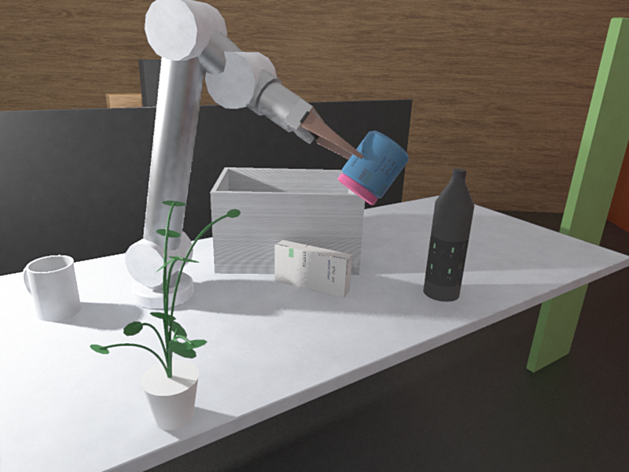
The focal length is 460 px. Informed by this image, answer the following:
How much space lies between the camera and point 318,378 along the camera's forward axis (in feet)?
2.74

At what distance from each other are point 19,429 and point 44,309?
32.1 cm

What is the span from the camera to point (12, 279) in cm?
114.3

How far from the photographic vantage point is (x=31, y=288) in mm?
957

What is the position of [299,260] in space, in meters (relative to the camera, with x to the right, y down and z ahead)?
(-0.037, 0.060, 1.131)

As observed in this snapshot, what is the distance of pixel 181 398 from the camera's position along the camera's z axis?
0.69 metres

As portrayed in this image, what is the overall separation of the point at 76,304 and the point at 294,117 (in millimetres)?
621

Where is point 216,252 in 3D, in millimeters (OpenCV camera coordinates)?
(-251, 43, 1191)

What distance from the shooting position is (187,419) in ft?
2.36

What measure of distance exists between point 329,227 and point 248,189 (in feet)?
1.10

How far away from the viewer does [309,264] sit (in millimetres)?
1123

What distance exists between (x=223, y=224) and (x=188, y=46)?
465 millimetres

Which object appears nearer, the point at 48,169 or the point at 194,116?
the point at 194,116

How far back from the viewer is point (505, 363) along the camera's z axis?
7.520 ft

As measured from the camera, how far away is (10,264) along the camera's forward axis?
1401mm

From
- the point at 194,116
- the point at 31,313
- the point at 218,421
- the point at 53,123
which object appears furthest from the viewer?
the point at 53,123

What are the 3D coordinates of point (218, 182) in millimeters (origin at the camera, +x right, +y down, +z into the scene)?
(-251, -139, 1212)

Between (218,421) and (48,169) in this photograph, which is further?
(48,169)

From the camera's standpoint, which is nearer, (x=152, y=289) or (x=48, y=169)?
(x=152, y=289)

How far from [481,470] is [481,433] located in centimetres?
18.8

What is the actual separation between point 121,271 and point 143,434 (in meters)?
0.59

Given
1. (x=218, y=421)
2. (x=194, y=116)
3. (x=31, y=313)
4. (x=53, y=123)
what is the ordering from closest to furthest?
1. (x=218, y=421)
2. (x=194, y=116)
3. (x=31, y=313)
4. (x=53, y=123)

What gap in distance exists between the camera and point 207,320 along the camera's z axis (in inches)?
39.40
